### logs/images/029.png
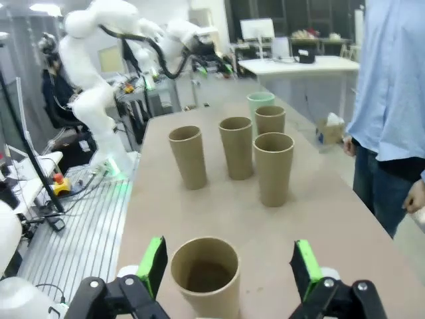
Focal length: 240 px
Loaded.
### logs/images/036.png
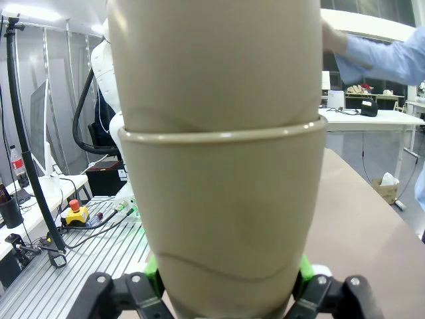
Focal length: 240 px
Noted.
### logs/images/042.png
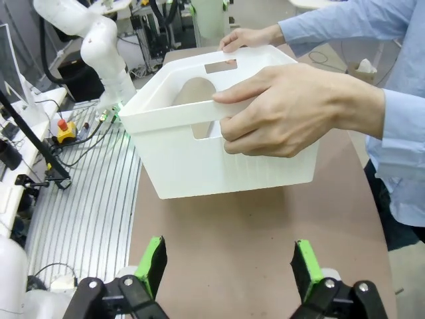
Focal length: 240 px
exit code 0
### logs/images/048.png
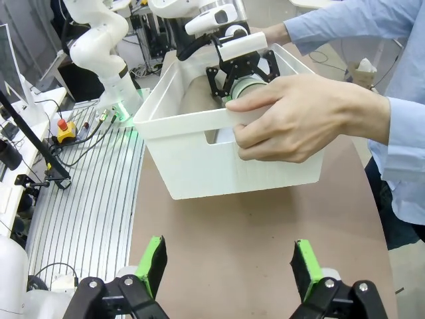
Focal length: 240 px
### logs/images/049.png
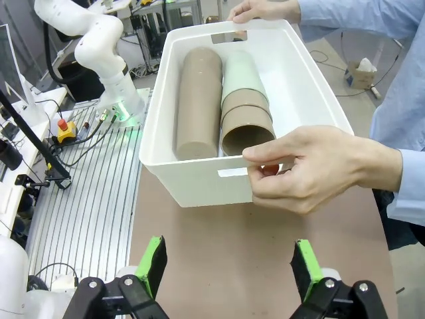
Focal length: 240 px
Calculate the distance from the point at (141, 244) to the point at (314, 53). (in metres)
Roughly 2.89 m.
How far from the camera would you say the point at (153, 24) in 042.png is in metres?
Around 2.36 m.
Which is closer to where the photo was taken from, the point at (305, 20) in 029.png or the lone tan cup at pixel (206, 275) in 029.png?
The lone tan cup at pixel (206, 275) in 029.png, it seems.
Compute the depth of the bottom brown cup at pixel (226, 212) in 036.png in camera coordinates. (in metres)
Its depth is about 0.07 m.
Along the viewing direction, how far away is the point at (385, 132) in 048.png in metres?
Roughly 0.21 m.
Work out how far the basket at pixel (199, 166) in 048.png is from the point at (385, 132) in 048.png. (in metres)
I get 0.25 m.
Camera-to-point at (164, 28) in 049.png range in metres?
It's roughly 2.60 m from the lens.
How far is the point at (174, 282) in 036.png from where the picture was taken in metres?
Looks like 0.09 m.
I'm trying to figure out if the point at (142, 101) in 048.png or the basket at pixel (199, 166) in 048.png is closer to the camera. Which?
The basket at pixel (199, 166) in 048.png is closer to the camera.
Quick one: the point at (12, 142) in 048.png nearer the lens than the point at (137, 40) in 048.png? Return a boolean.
true
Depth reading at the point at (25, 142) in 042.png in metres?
The point at (25, 142) in 042.png sits about 0.81 m away.
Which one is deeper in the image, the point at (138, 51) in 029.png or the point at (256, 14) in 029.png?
It would be the point at (256, 14) in 029.png.
